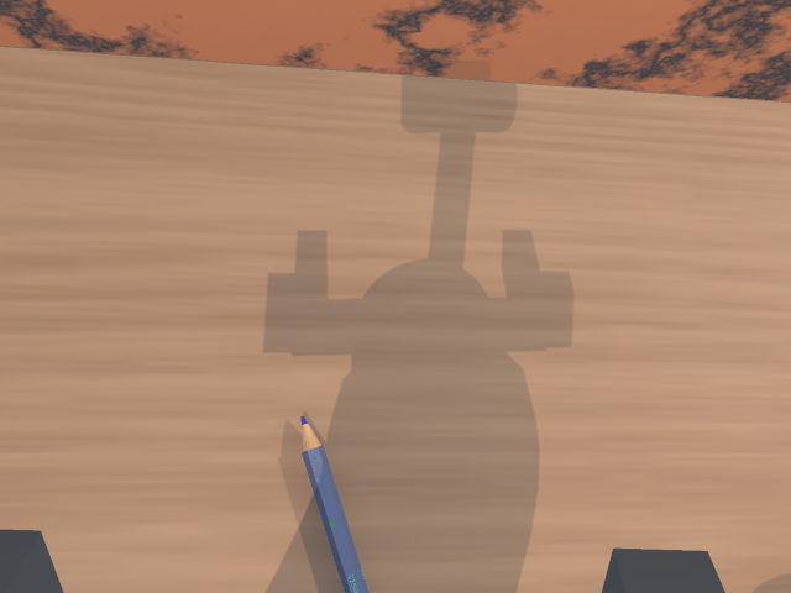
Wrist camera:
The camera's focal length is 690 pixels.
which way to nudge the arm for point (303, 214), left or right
Left
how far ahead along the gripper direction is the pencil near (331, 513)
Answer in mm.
158 mm
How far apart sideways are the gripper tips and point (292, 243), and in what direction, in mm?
50 mm left
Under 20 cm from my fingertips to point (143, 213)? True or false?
False
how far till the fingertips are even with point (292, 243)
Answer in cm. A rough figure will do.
25 cm
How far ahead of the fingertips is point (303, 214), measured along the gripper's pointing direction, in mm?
263 mm
